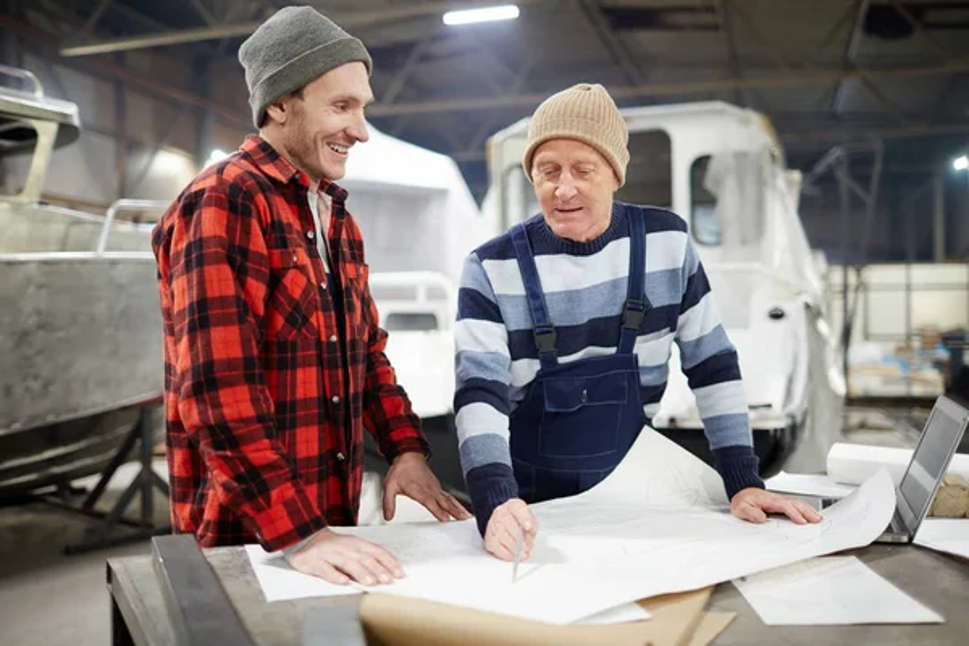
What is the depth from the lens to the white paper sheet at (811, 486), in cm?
151.9
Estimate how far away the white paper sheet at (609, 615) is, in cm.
87.2
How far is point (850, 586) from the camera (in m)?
0.964
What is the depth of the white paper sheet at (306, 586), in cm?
101.4
